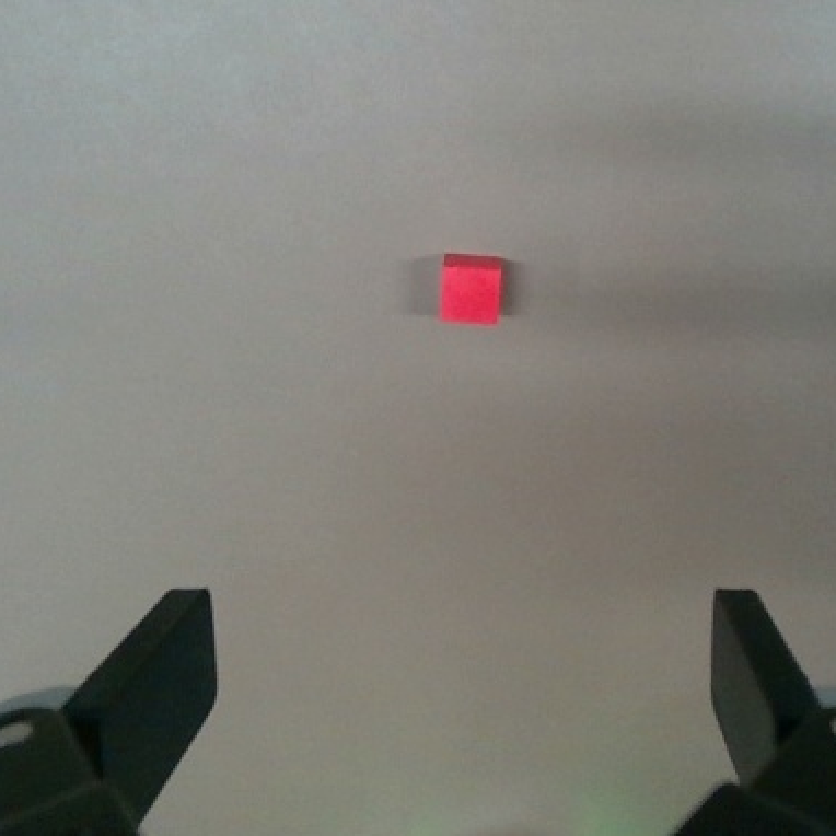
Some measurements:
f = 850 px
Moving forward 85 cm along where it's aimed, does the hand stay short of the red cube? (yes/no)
No.

